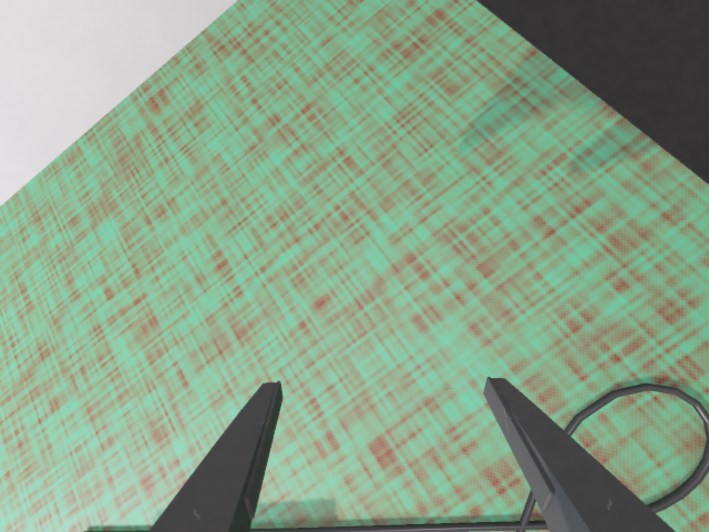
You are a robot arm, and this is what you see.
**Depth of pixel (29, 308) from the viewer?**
10.0 inches

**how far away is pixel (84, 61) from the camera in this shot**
13.5 inches

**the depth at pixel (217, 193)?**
9.2 inches

